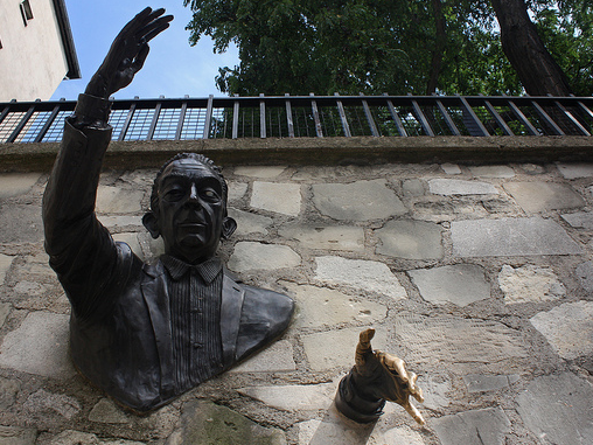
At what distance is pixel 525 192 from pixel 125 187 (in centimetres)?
207

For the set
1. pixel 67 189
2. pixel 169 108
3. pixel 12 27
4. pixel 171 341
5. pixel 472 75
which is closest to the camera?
pixel 67 189

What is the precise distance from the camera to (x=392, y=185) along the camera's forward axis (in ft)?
9.31

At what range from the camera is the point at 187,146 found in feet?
9.59

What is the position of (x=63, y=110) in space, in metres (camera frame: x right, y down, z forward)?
(-1.56, -0.75, 3.63)

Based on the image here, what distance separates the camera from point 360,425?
1.77 m

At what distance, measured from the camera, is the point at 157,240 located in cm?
245

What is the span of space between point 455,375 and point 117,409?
1172 millimetres

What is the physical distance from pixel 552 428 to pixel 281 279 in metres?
1.12

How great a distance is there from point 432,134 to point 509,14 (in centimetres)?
387

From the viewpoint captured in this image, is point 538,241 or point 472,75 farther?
point 472,75

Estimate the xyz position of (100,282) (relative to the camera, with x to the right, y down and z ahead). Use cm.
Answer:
(-66, 20, 184)

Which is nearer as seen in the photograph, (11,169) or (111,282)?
(111,282)

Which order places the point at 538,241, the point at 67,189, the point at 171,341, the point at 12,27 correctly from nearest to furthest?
the point at 67,189, the point at 171,341, the point at 538,241, the point at 12,27

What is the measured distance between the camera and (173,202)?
2118 mm

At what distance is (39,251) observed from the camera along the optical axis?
236 centimetres

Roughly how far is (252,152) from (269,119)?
0.77 m

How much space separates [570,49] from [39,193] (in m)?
8.74

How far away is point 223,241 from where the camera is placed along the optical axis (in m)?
2.39

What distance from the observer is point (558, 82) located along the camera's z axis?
5467 millimetres

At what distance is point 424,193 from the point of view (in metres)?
2.79

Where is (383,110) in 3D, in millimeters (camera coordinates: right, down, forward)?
(634, -818, 3955)

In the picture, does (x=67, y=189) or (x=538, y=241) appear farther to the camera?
(x=538, y=241)
